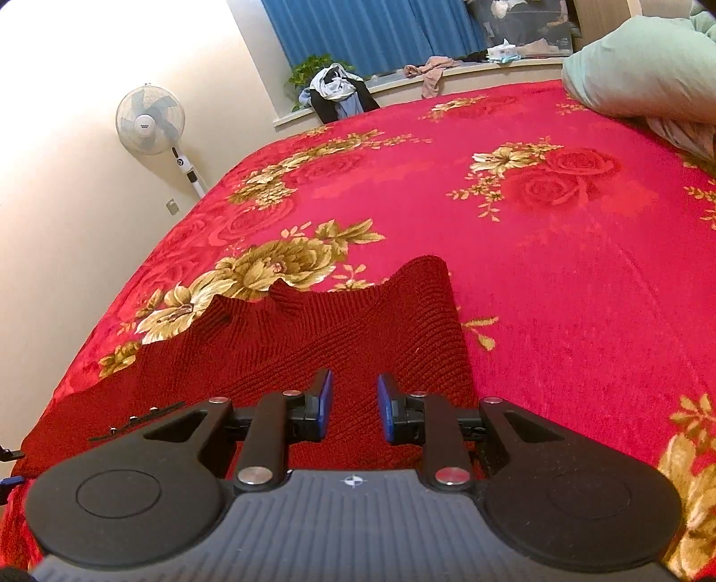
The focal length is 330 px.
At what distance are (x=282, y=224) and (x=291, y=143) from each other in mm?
814

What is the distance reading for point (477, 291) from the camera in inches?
12.70

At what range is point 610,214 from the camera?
13.53 inches

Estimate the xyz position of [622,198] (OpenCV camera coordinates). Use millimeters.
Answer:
(389, -152, 359)

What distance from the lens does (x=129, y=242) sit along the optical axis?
1655 mm

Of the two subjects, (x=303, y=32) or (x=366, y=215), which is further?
(x=303, y=32)

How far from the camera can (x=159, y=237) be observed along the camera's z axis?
188.6cm

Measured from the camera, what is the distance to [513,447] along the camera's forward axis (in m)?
0.064

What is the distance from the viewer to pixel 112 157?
1.515m

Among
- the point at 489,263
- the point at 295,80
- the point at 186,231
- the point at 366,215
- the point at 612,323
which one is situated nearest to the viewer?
the point at 612,323

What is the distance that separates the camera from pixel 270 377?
10.23 inches

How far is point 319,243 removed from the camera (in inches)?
19.85

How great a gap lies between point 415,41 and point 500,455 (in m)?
2.793

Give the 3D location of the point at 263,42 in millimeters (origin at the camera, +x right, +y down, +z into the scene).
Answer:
(-656, -1826, 1763)

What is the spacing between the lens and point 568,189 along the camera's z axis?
415 mm

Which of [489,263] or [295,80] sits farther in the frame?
[295,80]

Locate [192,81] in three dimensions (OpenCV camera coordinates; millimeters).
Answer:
(-1034, -1387, 1582)

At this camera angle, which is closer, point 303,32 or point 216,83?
point 216,83

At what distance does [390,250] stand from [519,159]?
34.3 cm

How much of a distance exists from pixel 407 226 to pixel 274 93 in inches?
76.81

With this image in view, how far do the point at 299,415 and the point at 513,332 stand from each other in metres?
0.235

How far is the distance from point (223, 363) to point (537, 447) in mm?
335

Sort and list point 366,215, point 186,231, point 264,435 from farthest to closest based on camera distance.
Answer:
point 186,231
point 366,215
point 264,435
